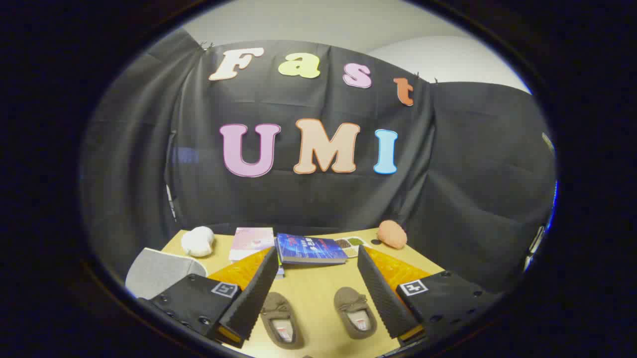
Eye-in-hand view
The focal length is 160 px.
Q1. Compute the depth of the small tray at (351, 245) in camera coordinates. Use m.
A1. Roughly 0.682 m.

Q2. The surface at (325, 254) or the table at (318, 288): which one is farther away from the camera?
A2. The surface at (325, 254) is the more distant one.

Q3. the depth at the surface at (312, 63) in m?
A3. About 0.689 m from the camera.

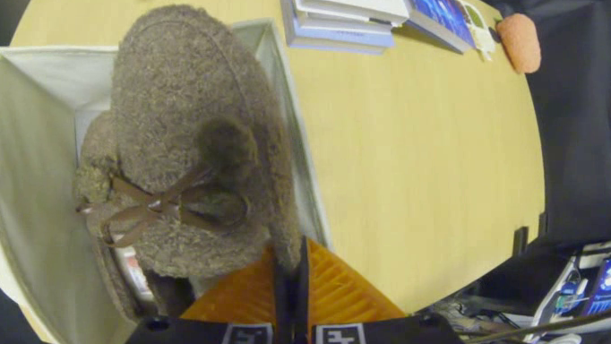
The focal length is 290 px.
Q4. Compute the depth of the wooden table at (434, 159) in camera coordinates. Use m.
A4. Roughly 0.437 m.

Q5. The surface at (323, 41) or the fuzzy shoe at (191, 142): which one is farther away from the camera?
A5. The surface at (323, 41) is the more distant one.

Q6. the depth at the surface at (503, 95) in m?
A6. About 0.582 m from the camera.

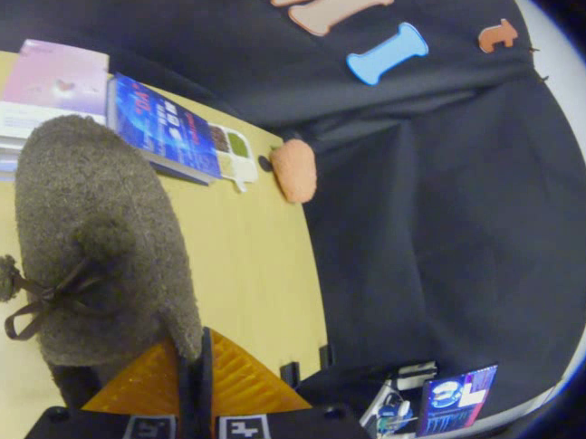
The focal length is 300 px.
Q7. Compute the depth of the surface at (73, 167) in camera coordinates. Use m.
A7. Roughly 0.100 m.

Q8. The surface at (232, 370) or the surface at (379, 85): which one is farther away from the camera?
A8. The surface at (379, 85) is the more distant one.

Q9. the depth at the surface at (379, 233) in m?
A9. About 1.203 m from the camera.

